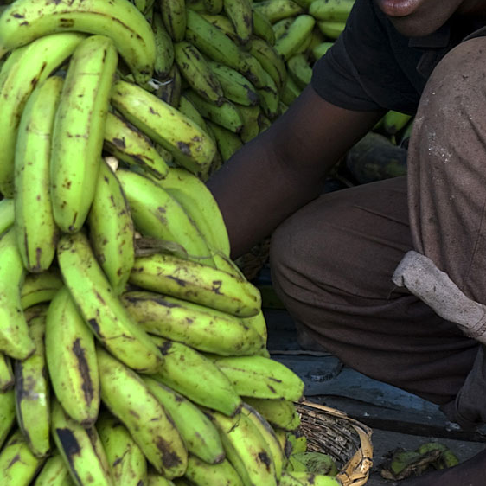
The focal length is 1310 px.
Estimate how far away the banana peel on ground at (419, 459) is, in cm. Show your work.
Opposite edges: (380, 473), (454, 453)
True size: about 15.8 cm
Size in pixels = sqrt((454 - 380)^2 + (473 - 453)^2) = 77 px
Distance from the camera = focal length * true size / size in pixels = 1310 * 15.8 / 77 = 268.8 cm
